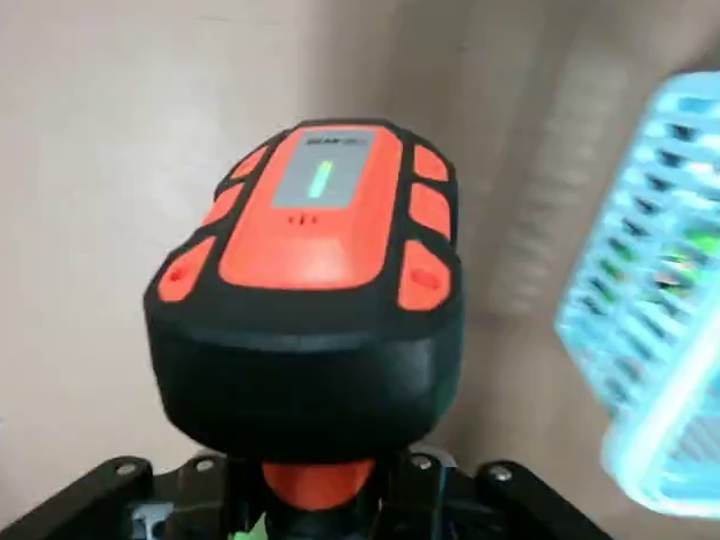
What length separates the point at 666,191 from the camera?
1.077ft

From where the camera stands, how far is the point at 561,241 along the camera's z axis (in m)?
0.419

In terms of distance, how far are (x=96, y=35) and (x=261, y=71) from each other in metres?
0.116

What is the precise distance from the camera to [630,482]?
305 mm

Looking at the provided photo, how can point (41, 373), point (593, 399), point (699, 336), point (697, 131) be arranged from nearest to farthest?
point (699, 336) → point (697, 131) → point (41, 373) → point (593, 399)

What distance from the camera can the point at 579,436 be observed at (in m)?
0.542

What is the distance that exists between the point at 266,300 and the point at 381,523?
0.174 feet

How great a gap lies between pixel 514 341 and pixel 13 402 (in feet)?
1.718

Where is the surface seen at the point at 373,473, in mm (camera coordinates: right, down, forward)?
(3, 48, 104)

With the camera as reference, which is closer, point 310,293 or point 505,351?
point 310,293

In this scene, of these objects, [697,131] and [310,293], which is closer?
[310,293]

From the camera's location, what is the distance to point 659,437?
0.280 m

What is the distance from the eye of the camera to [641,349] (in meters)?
0.317

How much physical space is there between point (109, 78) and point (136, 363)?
265 mm

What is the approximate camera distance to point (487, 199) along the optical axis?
0.395 m

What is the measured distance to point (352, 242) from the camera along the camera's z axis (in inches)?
3.24

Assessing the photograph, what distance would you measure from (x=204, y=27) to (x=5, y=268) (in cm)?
27.3

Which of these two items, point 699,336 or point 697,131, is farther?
point 697,131

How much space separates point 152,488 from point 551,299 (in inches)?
16.49

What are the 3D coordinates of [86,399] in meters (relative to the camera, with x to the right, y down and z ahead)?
(-0.286, 0.135, 0.461)

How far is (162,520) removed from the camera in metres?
0.099

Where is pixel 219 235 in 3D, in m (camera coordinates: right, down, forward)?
(-0.028, -0.007, 0.090)

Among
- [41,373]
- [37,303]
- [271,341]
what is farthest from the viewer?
[41,373]
